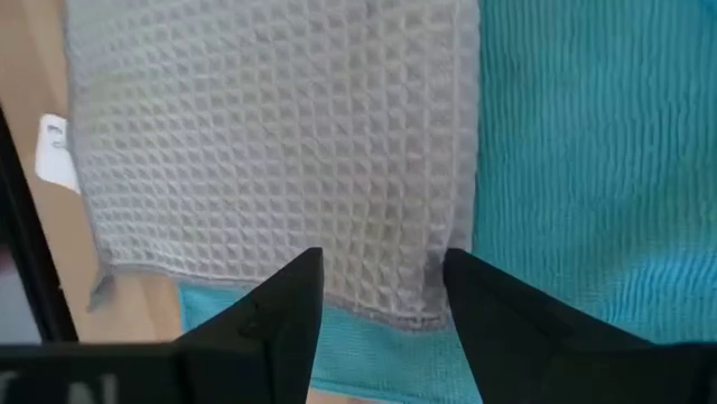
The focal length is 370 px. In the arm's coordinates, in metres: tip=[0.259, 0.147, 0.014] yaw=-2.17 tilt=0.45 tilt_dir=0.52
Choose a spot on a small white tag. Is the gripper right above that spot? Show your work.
Small white tag: pixel (53, 164)
Where the gripper would land: (402, 253)
Gap right in the picture ≈ -0.193 m
Gap up in the picture ≈ 0.023 m
Picture right, in the arm's axes = (cos(yaw), sin(yaw)) = (cos(-2.17), sin(-2.17)) = (-0.564, -0.826)
Picture up, in the arm's axes = (-sin(yaw), cos(yaw)) = (0.826, -0.564)
Move = gap right · picture right + gap up · picture up = -0.193 · (-0.564, -0.826) + 0.023 · (0.826, -0.564) = (0.128, 0.146) m
Target = tip + move = (0.259, 0.147) + (0.128, 0.146) = (0.387, 0.293) m
Length of the move = √(0.128² + 0.146²) = 0.194 m
Lined up (within 0.02 m)? 0.194 ≥ 0.02, so no
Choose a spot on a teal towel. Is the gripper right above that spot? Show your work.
Teal towel: pixel (596, 201)
Where the gripper would land: (402, 253)
Gap right in the picture ≈ 0.055 m
Gap up in the picture ≈ 0.019 m
Picture right, in the arm's axes = (cos(yaw), sin(yaw)) = (cos(-2.17), sin(-2.17)) = (-0.564, -0.826)
Picture up, in the arm's axes = (-sin(yaw), cos(yaw)) = (0.826, -0.564)
Move = gap right · picture right + gap up · picture up = 0.055 · (-0.564, -0.826) + 0.019 · (0.826, -0.564) = (-0.015, -0.056) m
Target = tip + move = (0.259, 0.147) + (-0.015, -0.056) = (0.244, 0.091) m
Length of the move = √((-0.015)² + (-0.056)²) = 0.058 m
Lined up (within 0.02 m)? 0.058 ≥ 0.02, so no
